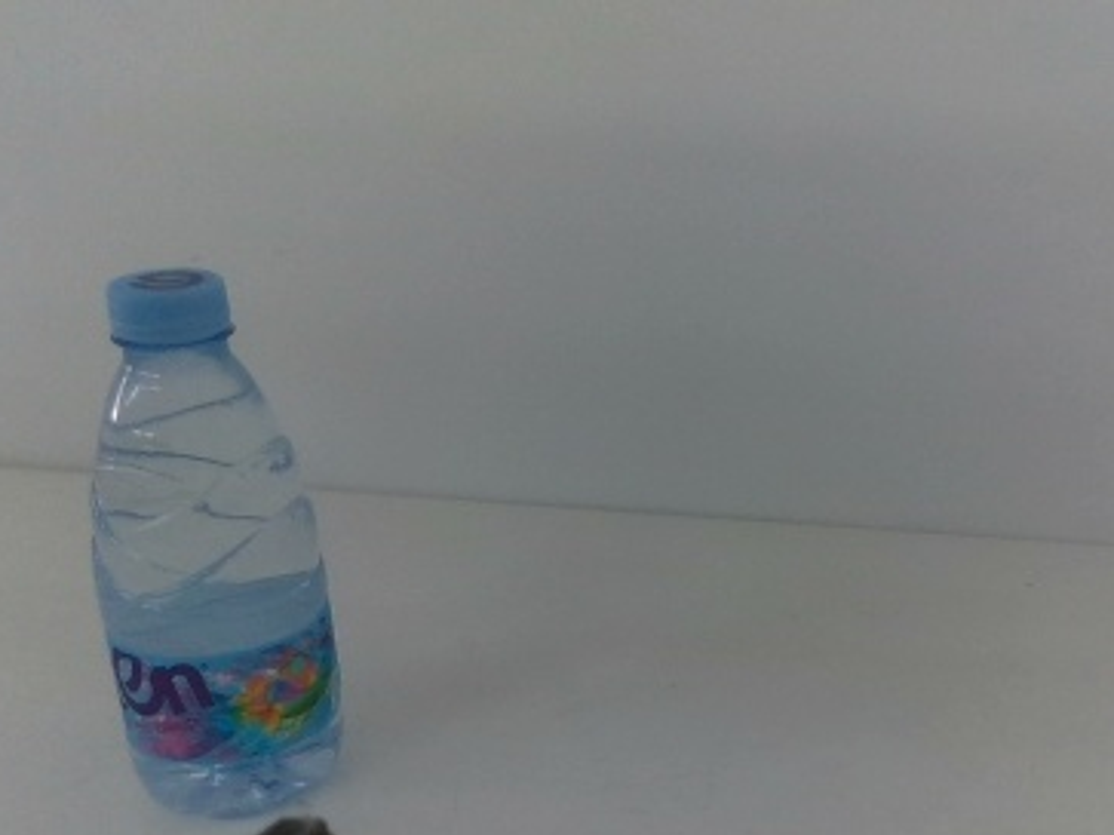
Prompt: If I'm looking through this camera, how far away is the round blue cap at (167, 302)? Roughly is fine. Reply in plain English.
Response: The estimated depth of the round blue cap at (167, 302) from the camera is 38 cm.

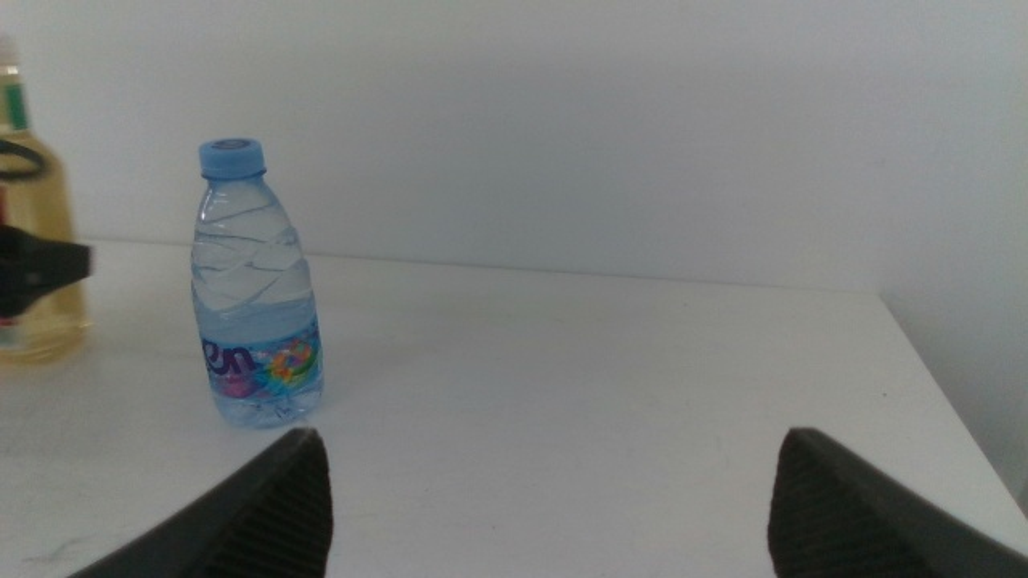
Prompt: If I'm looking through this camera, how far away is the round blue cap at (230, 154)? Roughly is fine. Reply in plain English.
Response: The estimated depth of the round blue cap at (230, 154) from the camera is 38 cm.

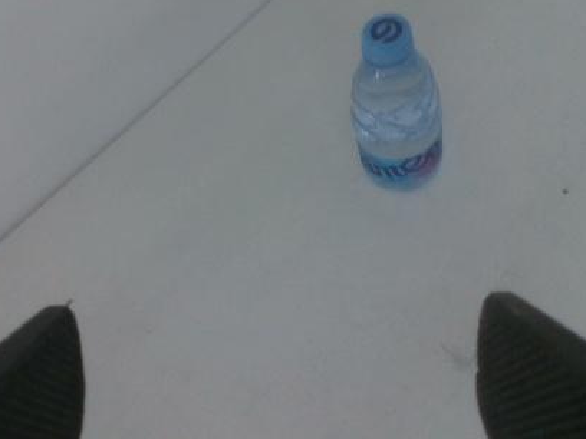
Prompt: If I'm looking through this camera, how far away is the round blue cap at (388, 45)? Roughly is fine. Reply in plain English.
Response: The estimated depth of the round blue cap at (388, 45) from the camera is 40 cm.

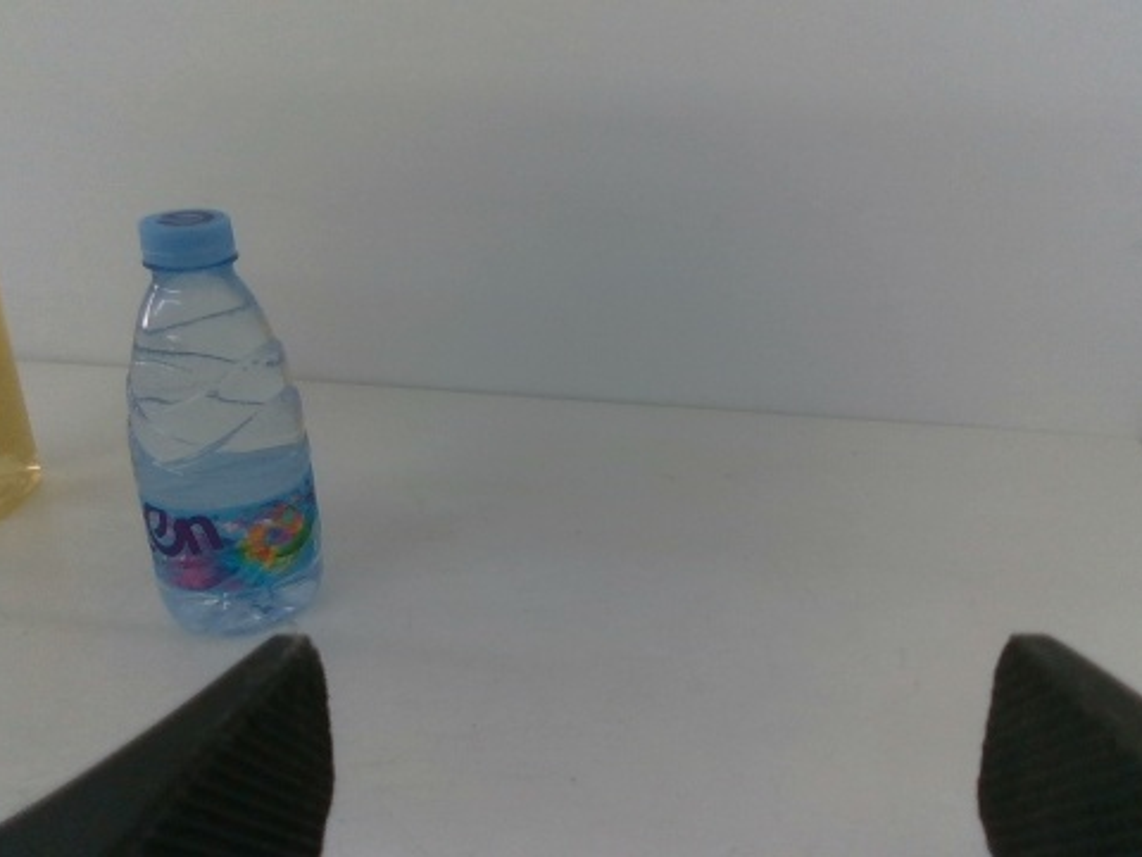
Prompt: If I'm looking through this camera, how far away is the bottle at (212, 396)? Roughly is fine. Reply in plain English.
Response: The estimated depth of the bottle at (212, 396) from the camera is 40 cm.

